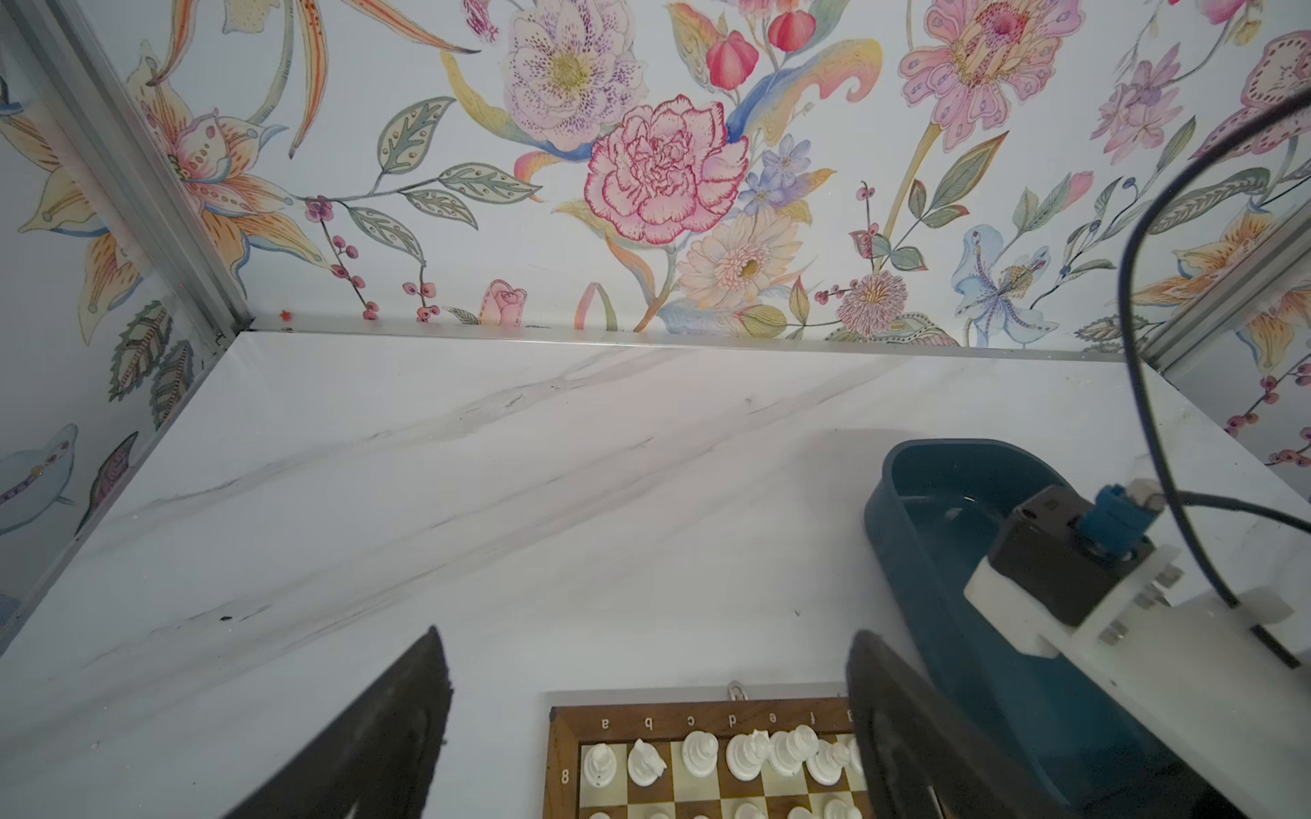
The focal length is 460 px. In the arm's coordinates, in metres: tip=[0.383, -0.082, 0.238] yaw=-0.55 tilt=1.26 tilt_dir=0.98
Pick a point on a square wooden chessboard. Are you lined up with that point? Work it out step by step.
Square wooden chessboard: at (639, 718)
Spot straight below the gripper: (591, 809)
Offset right in the image ≈ 0.024 m
Offset up in the image ≈ 0.037 m
Image right, in the arm's axes = (cos(yaw), sin(yaw)) = (cos(-0.55), sin(-0.55)) = (0.853, -0.523)
Image up, in the arm's axes = (-sin(yaw), cos(yaw)) = (0.523, 0.853)
Move = offset right · image right + offset up · image up = 0.024 · (0.853, -0.523) + 0.037 · (0.523, 0.853) = (0.040, 0.019) m
Target = tip + move = (0.383, -0.082) + (0.040, 0.019) = (0.423, -0.063) m
Distance to move = √(0.040² + 0.019²) = 0.044 m
Lined up (within 0.02 m)? 0.044 ≥ 0.02, so no
